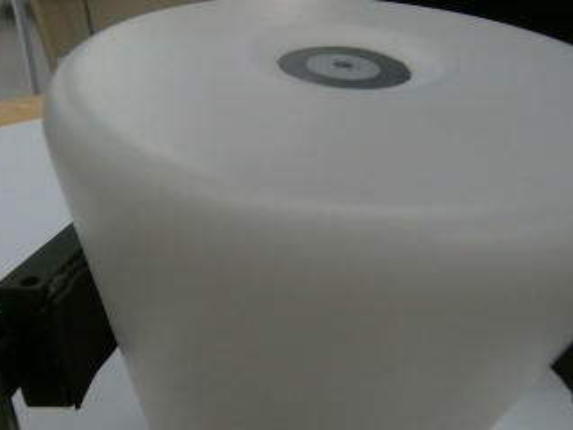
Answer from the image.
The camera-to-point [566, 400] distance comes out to 0.147 meters.
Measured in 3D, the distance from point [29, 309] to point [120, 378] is 0.092 meters.
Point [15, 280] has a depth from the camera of 0.064 meters.
